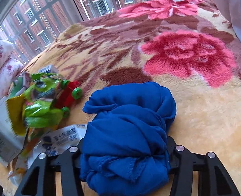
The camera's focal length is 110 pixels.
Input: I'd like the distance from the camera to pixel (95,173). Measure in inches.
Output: 2.4 inches
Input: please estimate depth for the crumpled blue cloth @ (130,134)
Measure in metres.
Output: 0.070 metres
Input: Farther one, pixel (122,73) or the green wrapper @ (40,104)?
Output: pixel (122,73)
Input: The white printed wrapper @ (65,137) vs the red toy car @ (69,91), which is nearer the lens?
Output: the white printed wrapper
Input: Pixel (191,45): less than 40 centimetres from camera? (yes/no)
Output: yes
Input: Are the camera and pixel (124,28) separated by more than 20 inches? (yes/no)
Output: no
